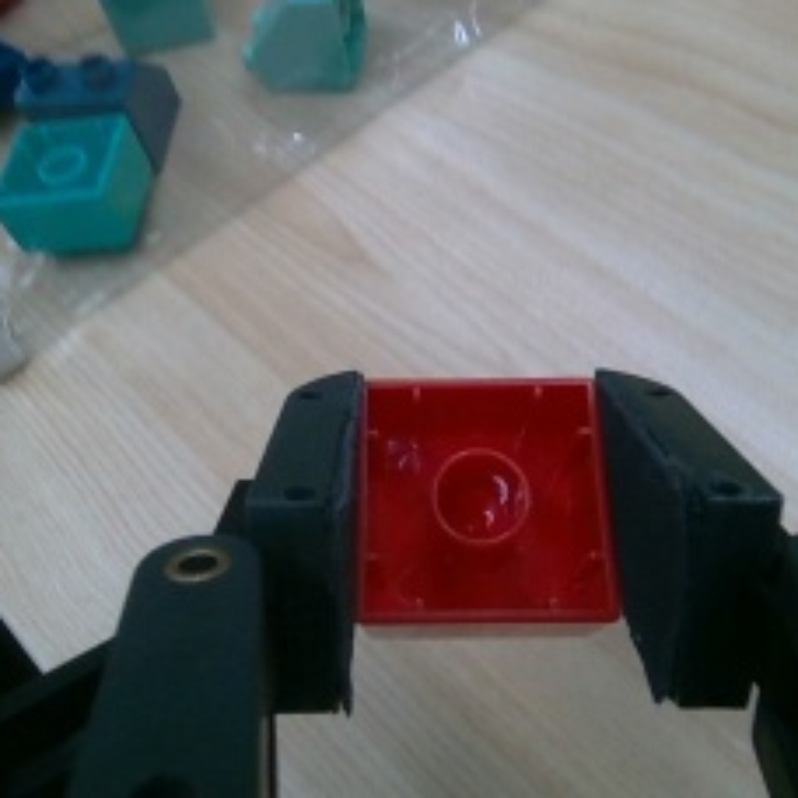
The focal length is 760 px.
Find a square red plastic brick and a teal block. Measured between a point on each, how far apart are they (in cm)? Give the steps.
Square red plastic brick: pixel (481, 509), depth: about 10.5 cm
Teal block: pixel (71, 194), depth: about 19.6 cm
Offset in the image plane: about 11.7 cm
Depth offset = 19.6 - 10.5 = 9.1 cm
Straight-line distance = sqrt(offset in the image plane^2 + depth offset^2) = sqrt(11.7^2 + 9.1^2) = 14.8 cm
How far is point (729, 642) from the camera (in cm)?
7.6
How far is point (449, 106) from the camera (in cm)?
22.9
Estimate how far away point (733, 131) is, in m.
0.21
